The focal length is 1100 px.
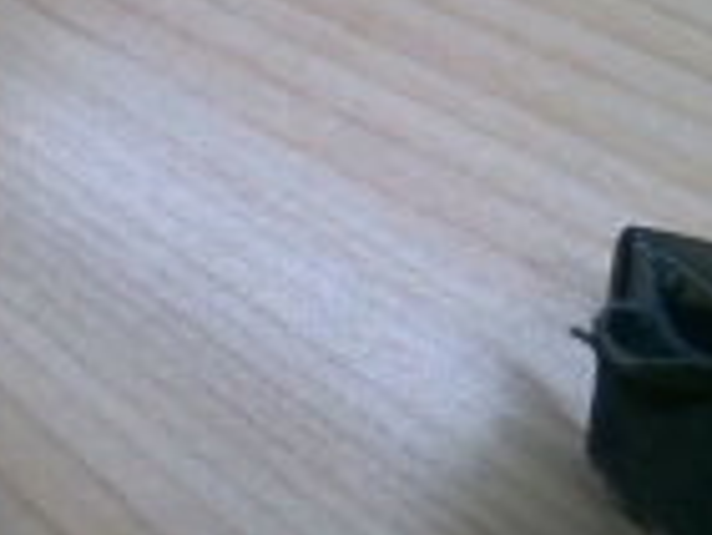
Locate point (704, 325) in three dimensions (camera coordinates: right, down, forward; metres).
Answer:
(0.024, 0.004, 0.087)

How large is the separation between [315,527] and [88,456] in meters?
0.02

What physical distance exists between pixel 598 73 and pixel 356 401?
51mm

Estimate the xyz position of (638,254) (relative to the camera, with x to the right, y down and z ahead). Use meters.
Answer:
(0.022, -0.001, 0.095)

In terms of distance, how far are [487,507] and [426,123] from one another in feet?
0.14

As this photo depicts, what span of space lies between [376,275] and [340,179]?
0.01 meters

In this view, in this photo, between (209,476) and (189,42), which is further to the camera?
(189,42)

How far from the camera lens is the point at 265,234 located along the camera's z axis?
0.383 feet

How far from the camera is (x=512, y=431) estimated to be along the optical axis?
4.43 inches

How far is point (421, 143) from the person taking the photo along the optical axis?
12.6 centimetres

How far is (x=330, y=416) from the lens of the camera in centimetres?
10.9

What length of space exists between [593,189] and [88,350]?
2.28 inches

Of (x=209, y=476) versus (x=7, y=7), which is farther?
(x=7, y=7)

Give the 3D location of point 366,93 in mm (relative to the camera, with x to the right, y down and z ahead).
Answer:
(1, -20, 128)

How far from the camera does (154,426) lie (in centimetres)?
10.5

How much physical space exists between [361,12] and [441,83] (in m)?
0.01

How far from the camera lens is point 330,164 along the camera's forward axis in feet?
0.40

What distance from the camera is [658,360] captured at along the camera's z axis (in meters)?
0.09

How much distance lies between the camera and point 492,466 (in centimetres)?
11.0

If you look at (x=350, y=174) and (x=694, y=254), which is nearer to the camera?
(x=694, y=254)

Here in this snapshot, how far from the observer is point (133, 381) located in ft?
0.35
